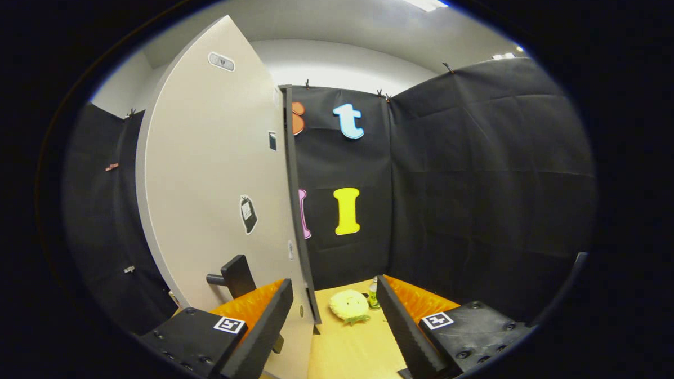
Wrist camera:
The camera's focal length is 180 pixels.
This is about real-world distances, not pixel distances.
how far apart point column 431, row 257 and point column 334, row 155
Around 88 cm.
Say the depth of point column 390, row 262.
I'd estimate 118 cm.
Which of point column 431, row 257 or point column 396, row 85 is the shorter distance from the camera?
Looks like point column 431, row 257.
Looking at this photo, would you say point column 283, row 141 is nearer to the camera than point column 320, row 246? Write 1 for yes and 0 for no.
1
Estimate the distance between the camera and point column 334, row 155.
Estimated at 105 cm.
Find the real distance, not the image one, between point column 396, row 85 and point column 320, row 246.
Estimated: 154 cm.
